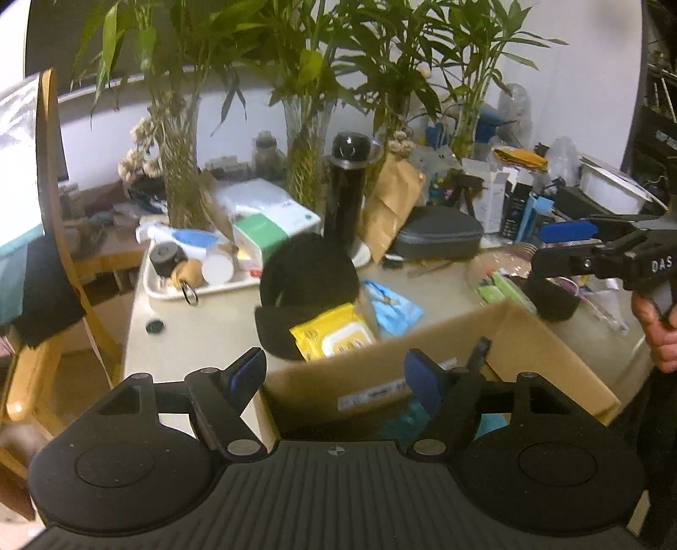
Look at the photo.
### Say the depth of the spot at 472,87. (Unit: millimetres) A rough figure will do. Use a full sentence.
Measured from the camera, the spot at 472,87 is 664 millimetres away.

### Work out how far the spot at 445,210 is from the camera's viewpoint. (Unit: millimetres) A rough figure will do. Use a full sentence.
Measured from the camera, the spot at 445,210 is 658 millimetres away.

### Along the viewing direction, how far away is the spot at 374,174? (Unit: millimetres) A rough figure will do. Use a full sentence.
Measured from the camera, the spot at 374,174 is 692 millimetres away.

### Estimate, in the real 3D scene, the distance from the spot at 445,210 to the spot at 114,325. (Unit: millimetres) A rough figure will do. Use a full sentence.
From the spot at 445,210 to the spot at 114,325 it is 1012 millimetres.

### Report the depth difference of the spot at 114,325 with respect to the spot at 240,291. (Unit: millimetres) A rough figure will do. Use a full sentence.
Behind the spot at 240,291, at a greater camera distance, sits the spot at 114,325, by 303 millimetres.

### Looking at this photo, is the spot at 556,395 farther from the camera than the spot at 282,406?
No.

